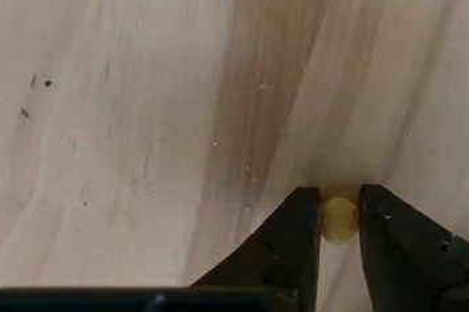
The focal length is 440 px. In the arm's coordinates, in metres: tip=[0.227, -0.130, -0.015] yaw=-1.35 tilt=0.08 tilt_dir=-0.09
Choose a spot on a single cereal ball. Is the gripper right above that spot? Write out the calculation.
Single cereal ball: at (338, 219)
Going straight down, the gripper lands at: (342, 195)
Offset right in the image ≈ -0.002 m
Offset up in the image ≈ -0.003 m
Image right, in the arm's axes = (cos(yaw), sin(yaw)) = (cos(-1.35), sin(-1.35)) = (0.219, -0.976)
Image up, in the arm's axes = (-sin(yaw), cos(yaw)) = (0.976, 0.219)
Move = offset right × image right + offset up × image up = -0.002 × (0.219, -0.976) + (-0.003) × (0.976, 0.219) = (-0.003, 0.001) m
Goal = tip + move = (0.227, -0.130) + (-0.003, 0.001) = (0.224, -0.129) m
Length of the move = √((-0.003)² + 0.001²) = 0.003 m
Lined up (within 0.02 m)? 0.003 < 0.02, so yes
